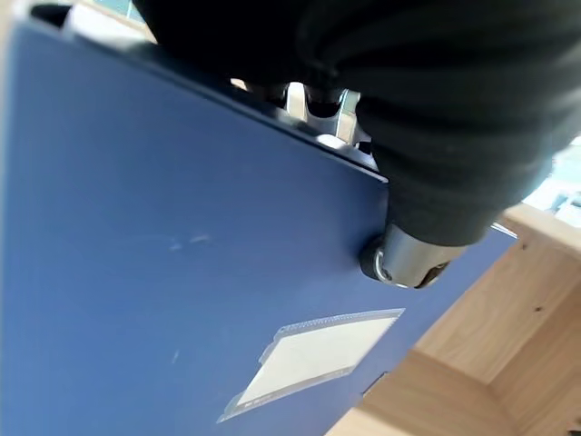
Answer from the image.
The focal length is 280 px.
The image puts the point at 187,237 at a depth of 2.9 inches.
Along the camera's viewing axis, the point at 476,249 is 6.2 inches out.
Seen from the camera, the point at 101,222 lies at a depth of 2.5 inches.
